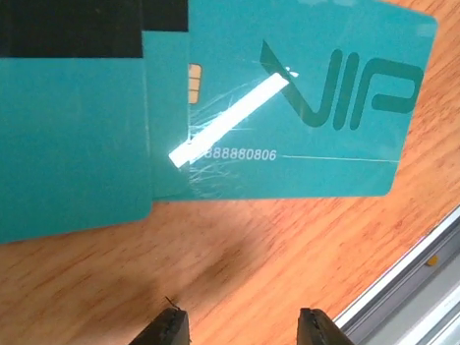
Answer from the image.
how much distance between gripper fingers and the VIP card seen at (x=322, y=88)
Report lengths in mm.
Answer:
64 mm
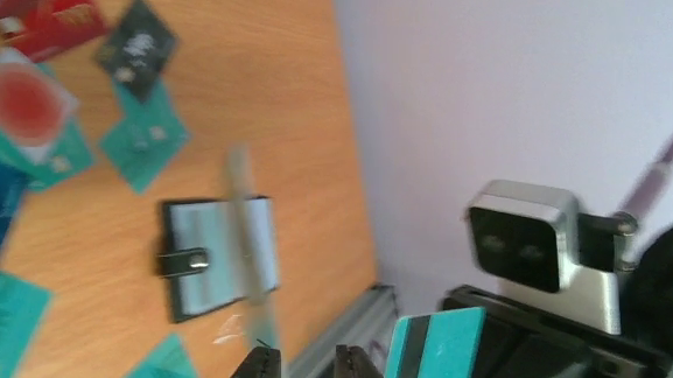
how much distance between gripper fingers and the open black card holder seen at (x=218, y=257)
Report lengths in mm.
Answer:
343 mm
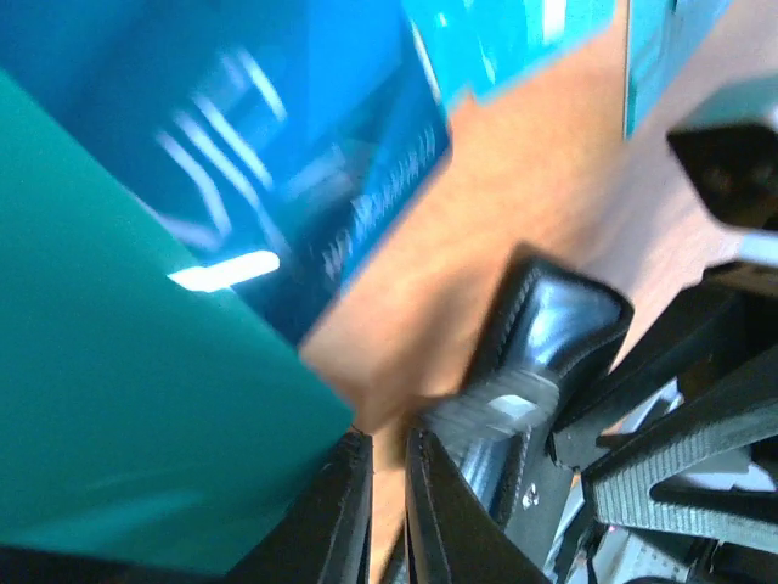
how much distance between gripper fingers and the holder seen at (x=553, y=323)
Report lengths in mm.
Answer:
62 mm
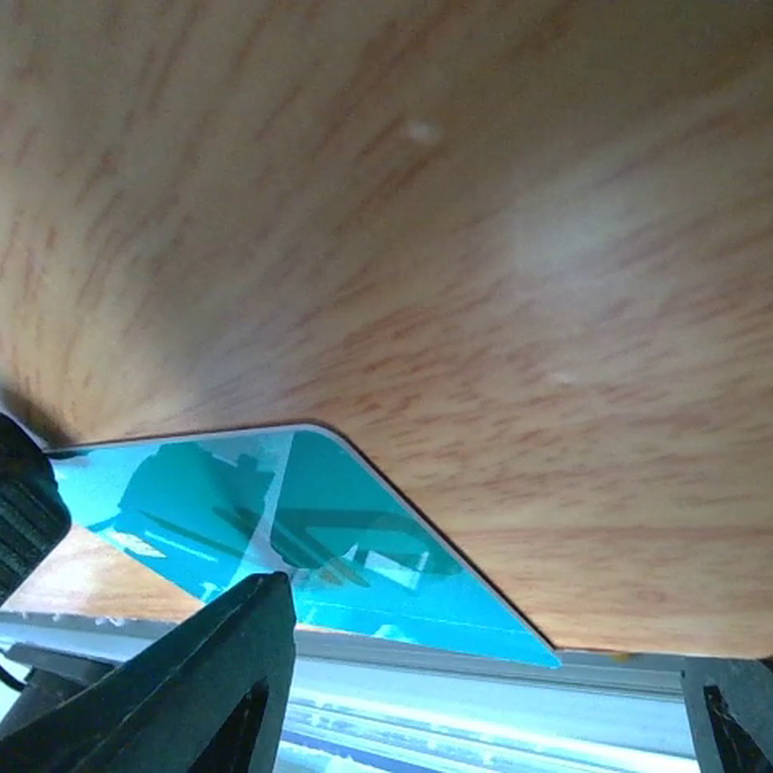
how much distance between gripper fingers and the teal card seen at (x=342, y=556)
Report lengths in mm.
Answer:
26 mm
